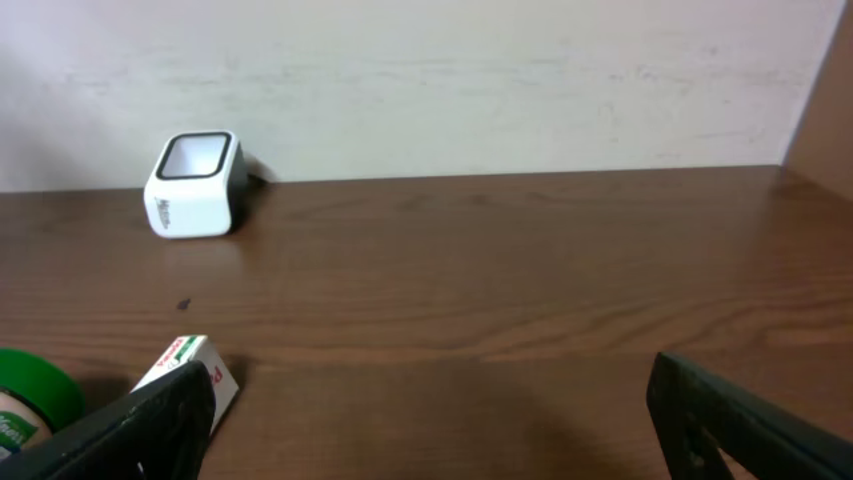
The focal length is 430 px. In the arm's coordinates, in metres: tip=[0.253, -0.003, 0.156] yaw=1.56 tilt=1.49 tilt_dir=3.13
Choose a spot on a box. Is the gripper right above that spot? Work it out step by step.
Box: pixel (191, 347)
Where the gripper would land: below the image
Offset right in the image ≈ -0.147 m
Offset up in the image ≈ 0.131 m
Image right, in the arm's axes = (cos(yaw), sin(yaw)) = (cos(1.56), sin(1.56)) = (0.011, 1.000)
Image up, in the arm's axes = (-sin(yaw), cos(yaw)) = (-1.000, 0.011)
Move = offset right × image right + offset up × image up = -0.147 × (0.011, 1.000) + 0.131 × (-1.000, 0.011) = (-0.133, -0.146) m
New position = tip + move = (0.253, -0.003) + (-0.133, -0.146) = (0.120, -0.149) m
Length of the move = √((-0.133)² + (-0.146)²) = 0.197 m
Lined up (within 0.02 m)? 0.197 ≥ 0.02, so no
